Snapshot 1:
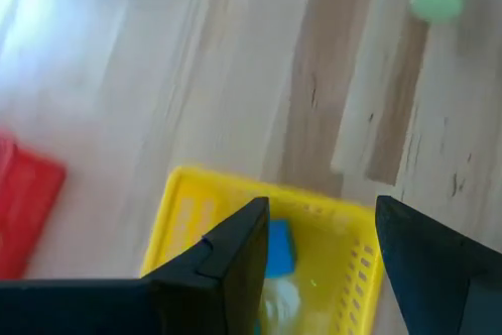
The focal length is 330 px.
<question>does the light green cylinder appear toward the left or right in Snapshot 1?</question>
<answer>right</answer>
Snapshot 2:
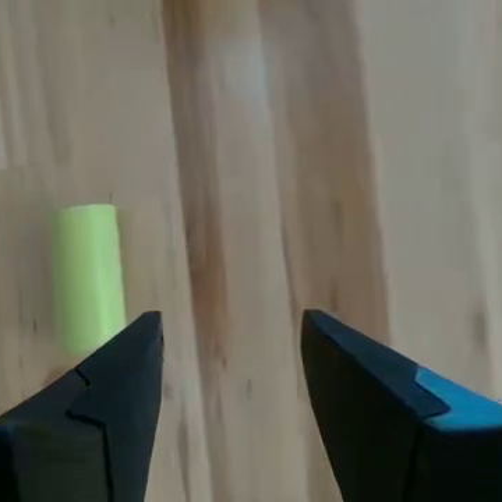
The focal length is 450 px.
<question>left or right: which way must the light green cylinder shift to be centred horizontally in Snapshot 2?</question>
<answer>right</answer>
